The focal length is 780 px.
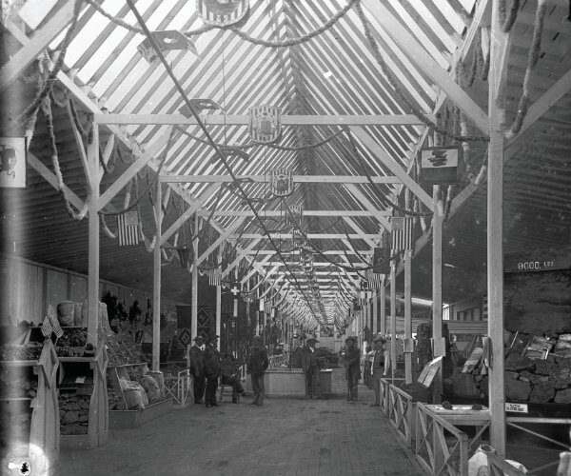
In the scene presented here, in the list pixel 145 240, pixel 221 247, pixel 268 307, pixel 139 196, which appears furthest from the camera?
pixel 268 307

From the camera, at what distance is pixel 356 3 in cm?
741

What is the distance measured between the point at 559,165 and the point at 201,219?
12441mm

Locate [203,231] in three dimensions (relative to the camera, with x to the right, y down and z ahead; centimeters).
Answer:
(-240, -18, 2281)

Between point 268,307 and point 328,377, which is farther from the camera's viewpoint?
point 268,307

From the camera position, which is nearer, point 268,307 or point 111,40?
point 111,40

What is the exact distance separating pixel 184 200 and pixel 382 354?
22.0 feet

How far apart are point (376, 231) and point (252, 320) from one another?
928 cm

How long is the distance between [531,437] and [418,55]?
15.6 feet

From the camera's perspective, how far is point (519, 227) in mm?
17609

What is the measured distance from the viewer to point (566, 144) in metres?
11.6

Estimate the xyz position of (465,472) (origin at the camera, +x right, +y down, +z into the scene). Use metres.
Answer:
(1.49, 1.94, 6.48)

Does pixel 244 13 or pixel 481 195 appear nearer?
pixel 244 13

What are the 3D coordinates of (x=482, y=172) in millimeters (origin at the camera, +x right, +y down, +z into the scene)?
(2419, -798, 9586)

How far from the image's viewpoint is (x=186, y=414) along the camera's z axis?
52.6 ft

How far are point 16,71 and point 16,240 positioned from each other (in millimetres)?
10212

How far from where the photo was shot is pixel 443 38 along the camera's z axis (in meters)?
10.9

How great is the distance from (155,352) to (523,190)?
8571mm

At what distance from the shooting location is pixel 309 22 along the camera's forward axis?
1409 centimetres

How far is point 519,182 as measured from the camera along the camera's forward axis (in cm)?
1418

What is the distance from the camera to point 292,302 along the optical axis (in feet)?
197

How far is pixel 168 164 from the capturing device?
1778 cm

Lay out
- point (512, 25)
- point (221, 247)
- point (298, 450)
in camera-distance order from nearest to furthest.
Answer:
point (512, 25) → point (298, 450) → point (221, 247)
